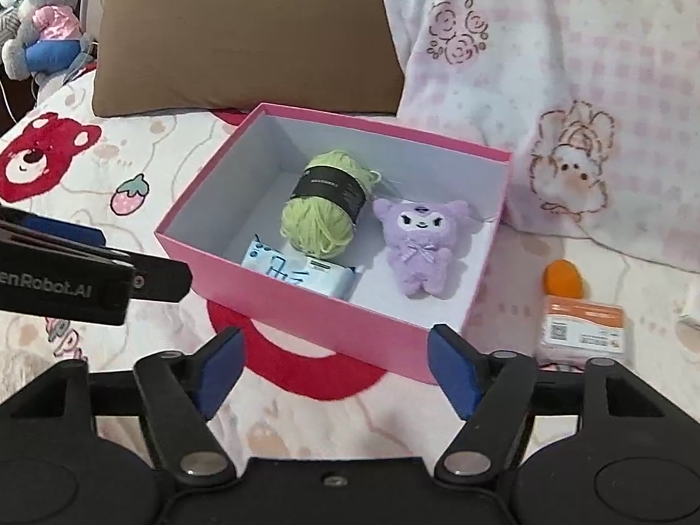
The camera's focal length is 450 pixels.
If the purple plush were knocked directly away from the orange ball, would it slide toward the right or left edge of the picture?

Left

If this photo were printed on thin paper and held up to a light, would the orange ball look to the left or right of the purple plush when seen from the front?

Right

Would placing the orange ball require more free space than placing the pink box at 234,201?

No

